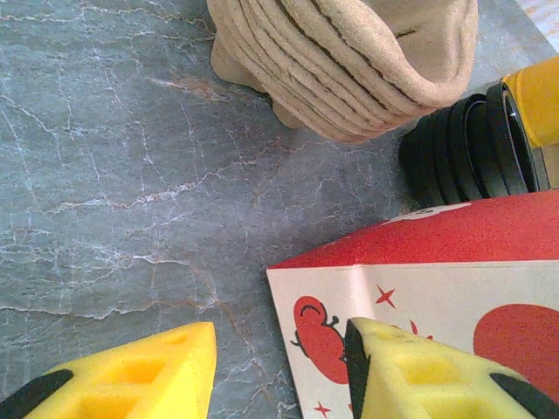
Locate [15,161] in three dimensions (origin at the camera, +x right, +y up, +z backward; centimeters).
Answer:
(-9.2, 1.7, -12.0)

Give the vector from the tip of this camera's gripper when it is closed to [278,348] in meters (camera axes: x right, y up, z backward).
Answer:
(0.000, -0.035, -0.080)

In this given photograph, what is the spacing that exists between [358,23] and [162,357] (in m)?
0.104

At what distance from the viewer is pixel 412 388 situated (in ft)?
0.192

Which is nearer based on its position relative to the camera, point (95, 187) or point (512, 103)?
point (95, 187)

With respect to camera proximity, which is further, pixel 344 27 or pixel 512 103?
pixel 512 103

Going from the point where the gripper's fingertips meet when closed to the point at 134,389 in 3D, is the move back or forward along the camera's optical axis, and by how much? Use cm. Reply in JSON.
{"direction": "back", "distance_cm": 3.4}

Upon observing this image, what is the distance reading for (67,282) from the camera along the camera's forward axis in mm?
125

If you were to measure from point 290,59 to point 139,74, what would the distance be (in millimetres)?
72

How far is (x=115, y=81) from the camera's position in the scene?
14.4 centimetres

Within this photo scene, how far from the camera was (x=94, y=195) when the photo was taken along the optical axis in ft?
0.439

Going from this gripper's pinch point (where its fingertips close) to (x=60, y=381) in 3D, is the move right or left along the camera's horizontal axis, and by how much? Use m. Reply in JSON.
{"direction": "left", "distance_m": 0.040}

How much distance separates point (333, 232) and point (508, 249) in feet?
0.345

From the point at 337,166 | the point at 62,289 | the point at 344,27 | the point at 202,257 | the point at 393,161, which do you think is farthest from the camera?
the point at 393,161

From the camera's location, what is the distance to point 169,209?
15.0 cm

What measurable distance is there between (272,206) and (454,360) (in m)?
0.125

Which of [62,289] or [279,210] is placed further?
[279,210]

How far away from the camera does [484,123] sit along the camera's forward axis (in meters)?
0.203

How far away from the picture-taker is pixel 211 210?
16.2 centimetres

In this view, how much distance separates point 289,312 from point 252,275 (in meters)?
0.026

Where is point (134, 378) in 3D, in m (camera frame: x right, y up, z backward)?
(-0.030, -0.036, -0.073)

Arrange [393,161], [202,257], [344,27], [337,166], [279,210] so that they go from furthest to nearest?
[393,161]
[337,166]
[279,210]
[202,257]
[344,27]

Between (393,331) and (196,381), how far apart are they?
47 mm

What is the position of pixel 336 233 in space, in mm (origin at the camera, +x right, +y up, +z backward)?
(37, -14, -207)

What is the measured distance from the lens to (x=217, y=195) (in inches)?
6.47

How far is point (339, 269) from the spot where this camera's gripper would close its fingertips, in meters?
0.050

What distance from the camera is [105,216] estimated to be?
0.135 meters
